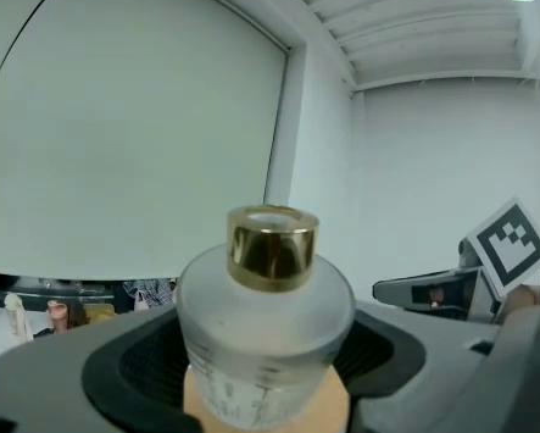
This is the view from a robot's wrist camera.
<question>At what distance from the camera does the surface at x=143, y=189 appear, in mm?</question>
<answer>775 millimetres</answer>
<question>Can you measure the surface at x=170, y=188 to the container at x=261, y=320, in mm?</question>
<answer>968 millimetres</answer>
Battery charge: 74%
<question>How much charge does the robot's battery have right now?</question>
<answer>The battery charge is at 74%.</answer>
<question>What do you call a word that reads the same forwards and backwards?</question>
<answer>A word that reads the same both ways is called a palindrome.</answer>
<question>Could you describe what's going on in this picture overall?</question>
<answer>A wide-angle view looks past the gripper at a frosted bottle held close to the camera. Behind it are pale walls and a large whitish panel, with some assorted items along the lower left. A black and white square marker is visible on the right.</answer>
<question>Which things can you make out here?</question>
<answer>I can see a bottle, parts of a gripper, a square black and white marker, pale walls, a large light panel and some clutter in the background.</answer>
<question>Estimate depth: the container at x=261, y=320. Answer in mm.</question>
<answer>71 millimetres</answer>
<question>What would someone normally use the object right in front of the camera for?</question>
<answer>Holding liquid</answer>
